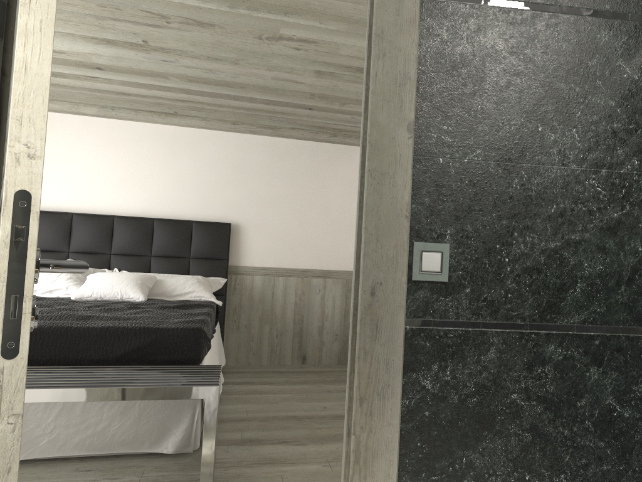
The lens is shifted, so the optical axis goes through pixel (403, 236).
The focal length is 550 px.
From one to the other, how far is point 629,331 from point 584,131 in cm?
72

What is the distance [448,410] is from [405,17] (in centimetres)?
134

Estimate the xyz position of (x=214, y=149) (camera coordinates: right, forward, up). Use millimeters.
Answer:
(-2179, 6336, 1015)

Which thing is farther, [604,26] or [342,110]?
[342,110]

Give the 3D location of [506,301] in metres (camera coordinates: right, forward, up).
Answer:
(0.36, 1.88, -0.22)

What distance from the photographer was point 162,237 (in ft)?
19.7

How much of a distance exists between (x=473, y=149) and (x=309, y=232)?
16.2ft

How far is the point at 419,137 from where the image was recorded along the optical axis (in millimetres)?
1869

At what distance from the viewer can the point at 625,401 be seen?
6.29 feet

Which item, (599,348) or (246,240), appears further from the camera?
(246,240)

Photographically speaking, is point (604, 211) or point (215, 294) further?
point (215, 294)

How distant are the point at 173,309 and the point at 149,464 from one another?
156 centimetres

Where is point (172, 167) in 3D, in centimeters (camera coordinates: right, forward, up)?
(-261, 620, 79)

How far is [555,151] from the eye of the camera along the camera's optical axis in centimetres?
193

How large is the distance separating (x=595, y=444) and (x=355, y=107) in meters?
4.23

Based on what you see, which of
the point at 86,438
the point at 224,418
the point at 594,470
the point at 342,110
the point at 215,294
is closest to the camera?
the point at 594,470

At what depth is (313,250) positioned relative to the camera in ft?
21.7

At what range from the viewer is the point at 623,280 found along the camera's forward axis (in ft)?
6.35

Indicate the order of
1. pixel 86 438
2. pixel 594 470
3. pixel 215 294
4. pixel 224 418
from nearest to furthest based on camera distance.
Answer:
pixel 594 470 → pixel 86 438 → pixel 224 418 → pixel 215 294

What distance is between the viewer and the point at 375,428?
1792mm

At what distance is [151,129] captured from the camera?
615 cm

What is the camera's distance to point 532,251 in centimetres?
190

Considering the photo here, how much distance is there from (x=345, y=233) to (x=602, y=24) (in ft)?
16.5
